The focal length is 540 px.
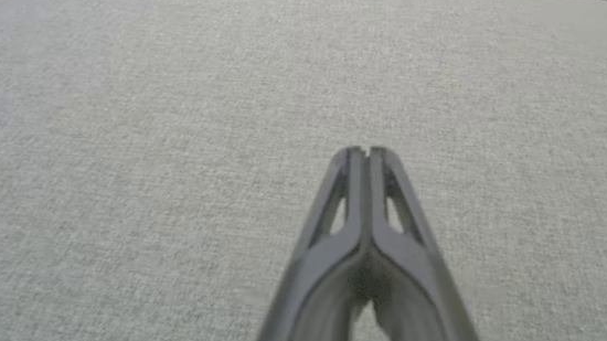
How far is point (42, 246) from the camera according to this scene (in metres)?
0.198

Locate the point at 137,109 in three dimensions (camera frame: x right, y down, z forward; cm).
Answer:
(-7.6, -2.8, 25.6)

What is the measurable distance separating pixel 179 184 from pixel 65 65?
0.119 meters

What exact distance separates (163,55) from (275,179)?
11.8 cm

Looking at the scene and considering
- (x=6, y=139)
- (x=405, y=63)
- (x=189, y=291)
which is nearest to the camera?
(x=189, y=291)

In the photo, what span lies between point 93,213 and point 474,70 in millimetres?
204

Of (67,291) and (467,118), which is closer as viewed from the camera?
(67,291)

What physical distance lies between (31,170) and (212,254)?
0.087m

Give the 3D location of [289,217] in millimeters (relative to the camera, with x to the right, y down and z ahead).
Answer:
(-5, 18, 208)

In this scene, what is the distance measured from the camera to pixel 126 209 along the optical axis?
0.691 ft

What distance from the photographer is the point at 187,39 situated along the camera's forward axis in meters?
0.312

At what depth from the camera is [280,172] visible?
0.225 meters

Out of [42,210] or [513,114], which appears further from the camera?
[513,114]

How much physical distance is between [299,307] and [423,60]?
0.826ft

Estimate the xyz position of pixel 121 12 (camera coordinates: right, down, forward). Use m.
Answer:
(-0.114, -0.100, 0.345)

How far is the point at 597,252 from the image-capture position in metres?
0.198

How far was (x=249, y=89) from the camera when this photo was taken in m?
0.270

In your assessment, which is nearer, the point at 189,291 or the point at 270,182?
the point at 189,291

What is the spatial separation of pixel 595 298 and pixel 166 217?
158mm

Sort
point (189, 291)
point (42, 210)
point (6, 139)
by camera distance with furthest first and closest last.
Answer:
point (6, 139) → point (42, 210) → point (189, 291)

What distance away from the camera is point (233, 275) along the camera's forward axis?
0.622 feet

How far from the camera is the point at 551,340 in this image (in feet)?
0.568

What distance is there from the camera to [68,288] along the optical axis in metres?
0.185
